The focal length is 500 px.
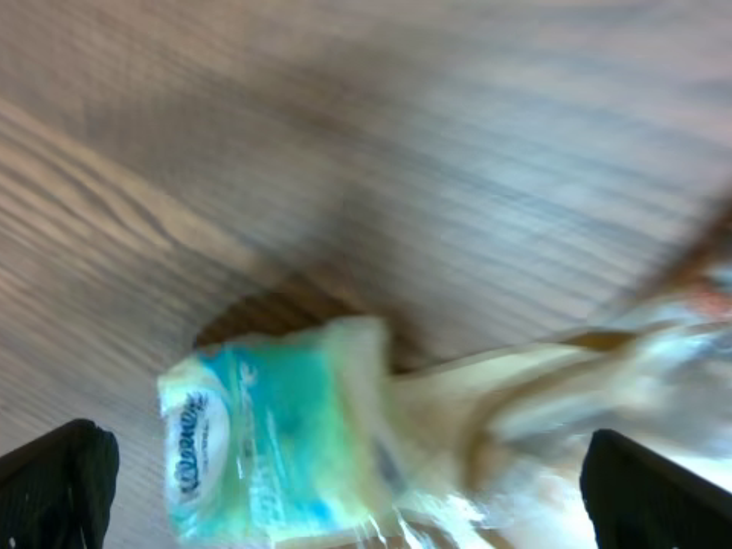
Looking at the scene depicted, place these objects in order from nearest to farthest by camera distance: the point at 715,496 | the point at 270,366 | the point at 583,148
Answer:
the point at 715,496
the point at 270,366
the point at 583,148

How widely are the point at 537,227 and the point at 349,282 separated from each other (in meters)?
0.06

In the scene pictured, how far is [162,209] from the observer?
159mm

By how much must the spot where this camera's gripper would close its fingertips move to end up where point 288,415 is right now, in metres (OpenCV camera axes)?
(-0.015, 0.003, 0.035)

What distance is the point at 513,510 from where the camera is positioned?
0.17 m

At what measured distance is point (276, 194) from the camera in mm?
157

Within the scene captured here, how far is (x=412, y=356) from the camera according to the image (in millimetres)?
164

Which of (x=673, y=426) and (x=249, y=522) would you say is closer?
(x=249, y=522)

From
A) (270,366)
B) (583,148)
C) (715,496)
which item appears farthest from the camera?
(583,148)

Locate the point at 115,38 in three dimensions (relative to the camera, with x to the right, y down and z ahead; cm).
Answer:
(-7.9, -7.4, 15.1)

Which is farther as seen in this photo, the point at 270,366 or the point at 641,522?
the point at 270,366

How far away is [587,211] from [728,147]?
4.5 centimetres

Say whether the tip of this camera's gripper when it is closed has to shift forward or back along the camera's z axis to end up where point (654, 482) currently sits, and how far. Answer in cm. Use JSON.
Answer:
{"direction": "back", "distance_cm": 1.9}

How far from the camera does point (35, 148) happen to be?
15.6 cm

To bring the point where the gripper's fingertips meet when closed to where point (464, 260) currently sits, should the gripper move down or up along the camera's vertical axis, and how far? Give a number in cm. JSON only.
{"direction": "up", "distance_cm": 3.9}

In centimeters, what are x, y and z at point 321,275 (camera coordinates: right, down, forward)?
(-1.5, 0.0, 16.1)

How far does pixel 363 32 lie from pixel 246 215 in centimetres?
6.7

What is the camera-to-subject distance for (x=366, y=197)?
157 millimetres

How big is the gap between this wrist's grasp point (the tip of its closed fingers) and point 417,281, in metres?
0.08

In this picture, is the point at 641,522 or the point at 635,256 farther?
the point at 635,256

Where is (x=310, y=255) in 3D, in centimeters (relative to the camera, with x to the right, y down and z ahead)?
(-1.8, -0.6, 16.0)

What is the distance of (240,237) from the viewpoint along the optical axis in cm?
15.9

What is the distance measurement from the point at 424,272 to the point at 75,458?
108 mm

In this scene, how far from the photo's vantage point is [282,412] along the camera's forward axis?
5.14 inches

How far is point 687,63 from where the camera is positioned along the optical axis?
0.490 feet

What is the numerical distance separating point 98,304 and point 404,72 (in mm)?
126

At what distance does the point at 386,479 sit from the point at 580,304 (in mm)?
82
